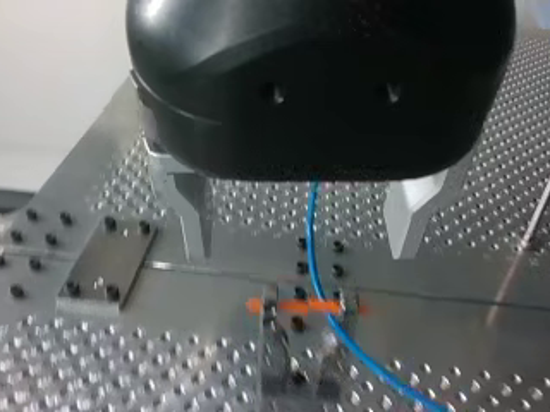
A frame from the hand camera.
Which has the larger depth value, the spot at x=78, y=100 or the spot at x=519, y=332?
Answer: spot at x=78, y=100
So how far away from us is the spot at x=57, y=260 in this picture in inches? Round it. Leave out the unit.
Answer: 17
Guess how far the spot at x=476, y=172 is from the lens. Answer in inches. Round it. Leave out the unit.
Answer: 22
